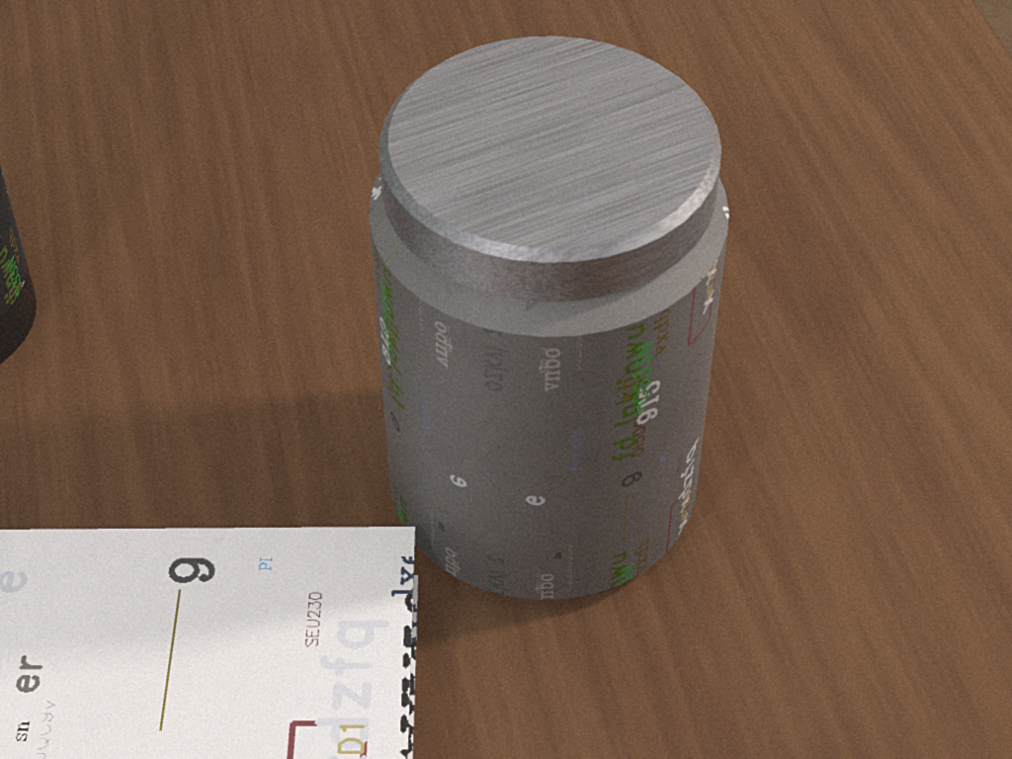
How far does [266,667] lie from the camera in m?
0.409

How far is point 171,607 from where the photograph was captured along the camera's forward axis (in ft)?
1.380

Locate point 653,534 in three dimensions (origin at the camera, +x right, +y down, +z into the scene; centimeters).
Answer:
(3.5, 3.7, 43.7)

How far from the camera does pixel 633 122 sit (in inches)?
15.18

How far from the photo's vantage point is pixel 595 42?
404mm

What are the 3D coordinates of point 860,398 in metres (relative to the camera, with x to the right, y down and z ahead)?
(0.095, 0.005, 0.491)

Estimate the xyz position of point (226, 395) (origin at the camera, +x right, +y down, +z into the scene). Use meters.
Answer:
(-0.075, 0.004, 0.492)

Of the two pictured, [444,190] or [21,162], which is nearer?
[444,190]

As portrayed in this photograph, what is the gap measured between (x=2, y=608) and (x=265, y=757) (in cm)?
7.5

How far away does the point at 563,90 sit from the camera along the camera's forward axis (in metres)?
0.393

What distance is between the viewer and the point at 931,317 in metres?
0.511

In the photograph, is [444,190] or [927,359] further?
[927,359]

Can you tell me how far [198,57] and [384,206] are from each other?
0.228m

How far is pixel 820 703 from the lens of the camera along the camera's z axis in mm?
427

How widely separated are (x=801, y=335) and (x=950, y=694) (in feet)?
0.389

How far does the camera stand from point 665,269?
373mm

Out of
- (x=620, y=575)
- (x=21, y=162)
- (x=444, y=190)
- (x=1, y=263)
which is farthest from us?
(x=21, y=162)

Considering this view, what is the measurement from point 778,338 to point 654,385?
12.1 cm

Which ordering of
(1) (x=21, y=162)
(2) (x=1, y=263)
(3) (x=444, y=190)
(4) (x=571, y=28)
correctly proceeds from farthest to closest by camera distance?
(4) (x=571, y=28) > (1) (x=21, y=162) > (2) (x=1, y=263) > (3) (x=444, y=190)

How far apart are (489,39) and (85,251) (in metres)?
0.154

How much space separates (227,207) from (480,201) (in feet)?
0.626

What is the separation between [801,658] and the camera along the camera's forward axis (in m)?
0.435

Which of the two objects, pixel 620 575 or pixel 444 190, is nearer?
pixel 444 190
